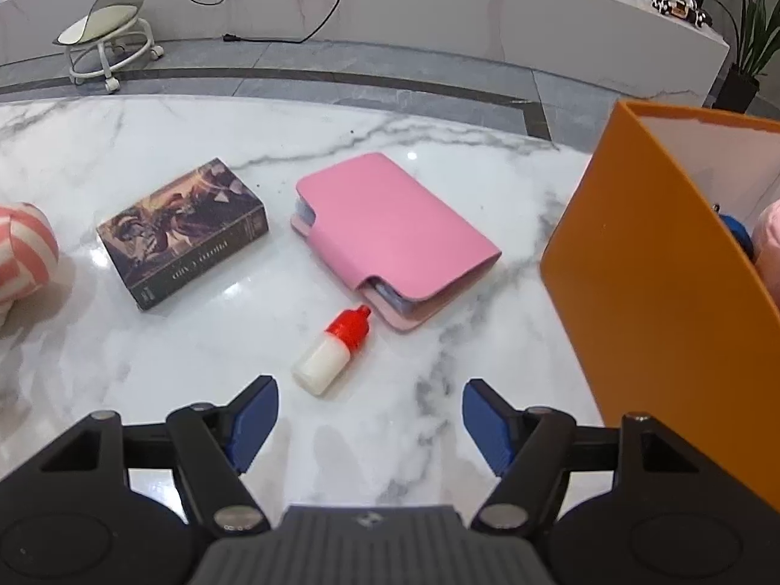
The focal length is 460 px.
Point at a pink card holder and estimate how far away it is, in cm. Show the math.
Pixel: (378, 226)
Edge pixels: (314, 173), (455, 295)
Size in the image = √((455 - 314)² + (295 - 173)²) = 186 px
Physical size ≈ 10.4 cm
Distance from the camera = focal length × physical size / size in the image = 460 × 10.4 / 186 = 25.7 cm
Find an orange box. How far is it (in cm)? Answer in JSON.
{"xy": [673, 324], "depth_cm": 14.7}
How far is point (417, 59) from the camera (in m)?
1.174
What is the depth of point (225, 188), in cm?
24.6
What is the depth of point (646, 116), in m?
0.163
